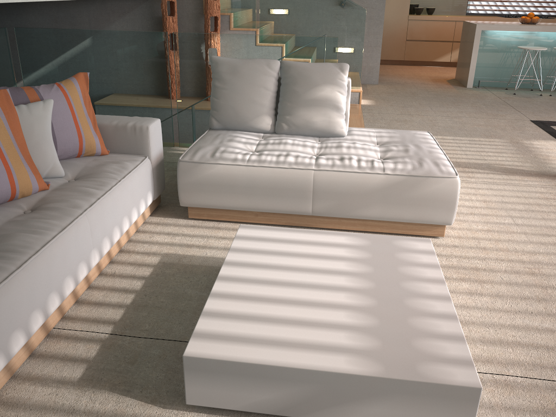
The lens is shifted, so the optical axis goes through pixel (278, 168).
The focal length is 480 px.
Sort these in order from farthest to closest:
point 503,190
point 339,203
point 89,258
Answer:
point 503,190, point 339,203, point 89,258

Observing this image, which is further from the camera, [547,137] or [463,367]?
[547,137]

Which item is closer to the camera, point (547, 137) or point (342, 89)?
point (342, 89)

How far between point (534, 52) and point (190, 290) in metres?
6.63

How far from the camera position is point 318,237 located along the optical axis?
2.23 m

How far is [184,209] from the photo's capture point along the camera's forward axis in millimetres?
3047

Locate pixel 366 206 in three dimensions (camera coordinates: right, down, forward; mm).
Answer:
(496, 214, 2680)

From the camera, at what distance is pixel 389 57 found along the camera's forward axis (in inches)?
355

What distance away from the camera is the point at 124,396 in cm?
165

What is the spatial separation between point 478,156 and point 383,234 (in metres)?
1.82

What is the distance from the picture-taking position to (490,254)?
259 centimetres

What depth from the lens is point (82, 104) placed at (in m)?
2.69

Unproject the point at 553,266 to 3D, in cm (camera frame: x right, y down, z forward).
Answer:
(143, 51, 249)

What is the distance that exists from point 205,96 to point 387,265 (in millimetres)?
2497

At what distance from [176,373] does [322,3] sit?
15.8 ft

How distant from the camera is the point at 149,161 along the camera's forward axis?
2.79m

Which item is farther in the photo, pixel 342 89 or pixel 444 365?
pixel 342 89

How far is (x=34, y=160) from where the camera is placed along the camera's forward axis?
2.36 meters

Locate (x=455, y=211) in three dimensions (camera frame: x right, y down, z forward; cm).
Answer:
(97, 24, 263)

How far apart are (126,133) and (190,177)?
1.50 feet

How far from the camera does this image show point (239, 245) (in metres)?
2.14

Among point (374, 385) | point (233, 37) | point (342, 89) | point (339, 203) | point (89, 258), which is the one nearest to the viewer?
point (374, 385)

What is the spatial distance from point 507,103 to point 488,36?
136 centimetres
